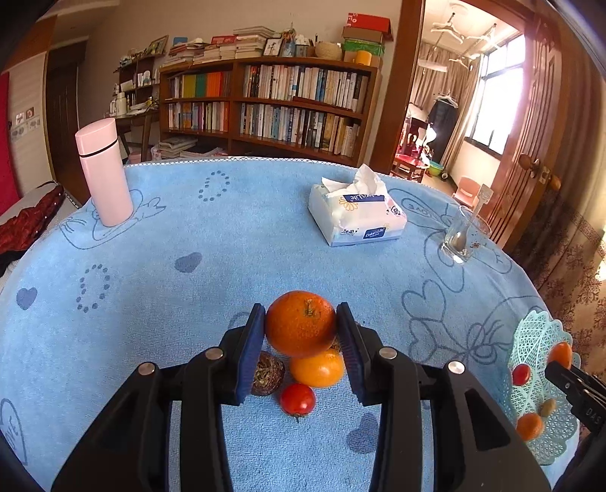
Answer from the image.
Of the two, point x=486, y=147 and point x=291, y=107, the one nearest the camera is point x=291, y=107.
Point x=148, y=257 has a depth from the camera of 23.6 cm.
Measured in 3D, the distance from point x=486, y=147 to point x=203, y=288 is 392.8 cm.
The distance between the camera and point x=242, y=281 comes out to 24.0 cm.
